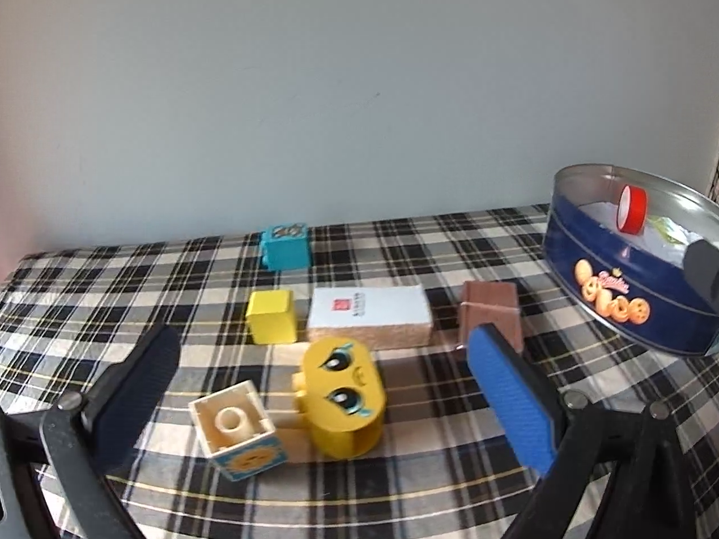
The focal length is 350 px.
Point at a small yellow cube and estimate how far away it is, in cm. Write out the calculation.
Pixel: (272, 317)
Endpoints: (245, 317), (296, 316)
Size in pixels = sqrt((296 - 245)^2 + (317 - 316)^2) = 51 px
Physical size: about 3.3 cm
Depth = focal length * physical size / size in pixels = 350 * 3.3 / 51 = 22.6 cm
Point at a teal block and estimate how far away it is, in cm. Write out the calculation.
Pixel: (285, 246)
Endpoints: (259, 250), (310, 245)
Size in pixels = sqrt((310 - 259)^2 + (250 - 245)^2) = 51 px
Physical size: about 4.5 cm
Depth = focal length * physical size / size in pixels = 350 * 4.5 / 51 = 30.9 cm
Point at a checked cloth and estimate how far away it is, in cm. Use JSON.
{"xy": [50, 294], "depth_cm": 28.7}
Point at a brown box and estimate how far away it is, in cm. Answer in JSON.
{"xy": [492, 311], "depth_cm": 20.7}
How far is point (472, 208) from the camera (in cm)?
39.0
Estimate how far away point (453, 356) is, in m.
0.20
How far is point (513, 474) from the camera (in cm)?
11.9
